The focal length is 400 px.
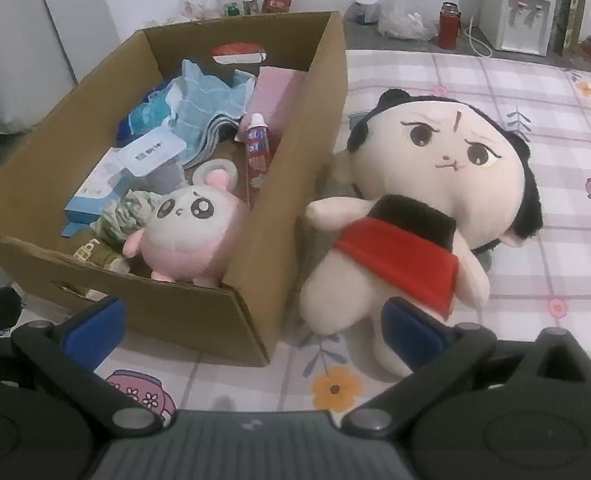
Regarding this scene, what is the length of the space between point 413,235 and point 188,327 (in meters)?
0.16

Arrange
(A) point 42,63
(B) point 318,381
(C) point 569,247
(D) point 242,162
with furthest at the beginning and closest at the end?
1. (A) point 42,63
2. (D) point 242,162
3. (C) point 569,247
4. (B) point 318,381

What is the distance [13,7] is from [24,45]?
0.16 m

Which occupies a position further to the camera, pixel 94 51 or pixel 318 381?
pixel 94 51

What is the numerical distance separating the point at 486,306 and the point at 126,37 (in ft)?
4.91

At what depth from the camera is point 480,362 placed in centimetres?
8.0

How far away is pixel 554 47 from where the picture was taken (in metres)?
1.36

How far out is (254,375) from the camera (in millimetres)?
295

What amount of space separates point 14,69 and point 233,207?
137.8 centimetres

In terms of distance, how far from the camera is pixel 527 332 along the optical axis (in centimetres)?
28.6

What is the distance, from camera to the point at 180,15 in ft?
4.68

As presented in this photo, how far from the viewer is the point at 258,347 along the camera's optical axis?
0.888ft

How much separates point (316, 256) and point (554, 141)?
0.35 m

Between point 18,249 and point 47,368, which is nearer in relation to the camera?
point 47,368

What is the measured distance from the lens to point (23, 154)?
0.34 m

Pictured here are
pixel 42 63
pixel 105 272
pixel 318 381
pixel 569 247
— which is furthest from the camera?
pixel 42 63

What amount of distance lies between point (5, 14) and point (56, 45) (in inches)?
11.25

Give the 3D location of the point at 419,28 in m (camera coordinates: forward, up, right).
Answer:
(1.443, 0.847, 0.527)

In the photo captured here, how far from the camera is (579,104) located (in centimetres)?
46.1

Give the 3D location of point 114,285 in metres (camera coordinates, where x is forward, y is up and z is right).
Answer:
(0.239, -0.030, -0.114)

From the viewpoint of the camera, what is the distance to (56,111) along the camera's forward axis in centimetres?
37.3

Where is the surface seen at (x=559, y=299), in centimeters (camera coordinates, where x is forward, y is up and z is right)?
(30.0, -5.5, 23.3)

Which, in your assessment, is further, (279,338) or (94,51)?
(94,51)
